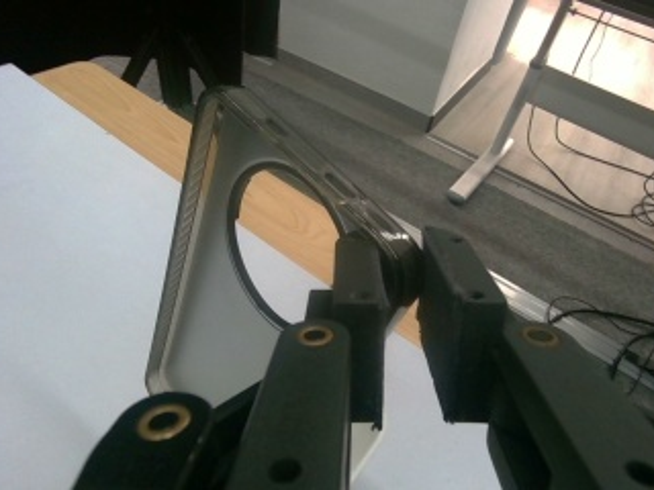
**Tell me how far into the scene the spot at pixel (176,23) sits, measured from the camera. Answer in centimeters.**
147.5 cm

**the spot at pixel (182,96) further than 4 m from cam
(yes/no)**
No

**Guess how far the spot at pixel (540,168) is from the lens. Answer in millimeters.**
1687 mm

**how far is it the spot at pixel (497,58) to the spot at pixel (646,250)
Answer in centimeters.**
123.9 cm

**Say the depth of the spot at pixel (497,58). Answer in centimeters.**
219.3 cm

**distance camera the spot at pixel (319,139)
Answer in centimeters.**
164.3 cm

